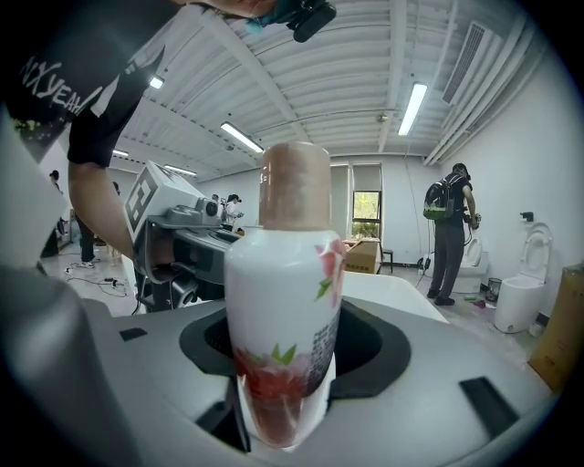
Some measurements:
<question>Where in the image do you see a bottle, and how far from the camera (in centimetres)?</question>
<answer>(287, 302), 5 cm</answer>
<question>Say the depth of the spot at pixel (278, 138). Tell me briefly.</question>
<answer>The spot at pixel (278, 138) sits about 302 cm away.</answer>
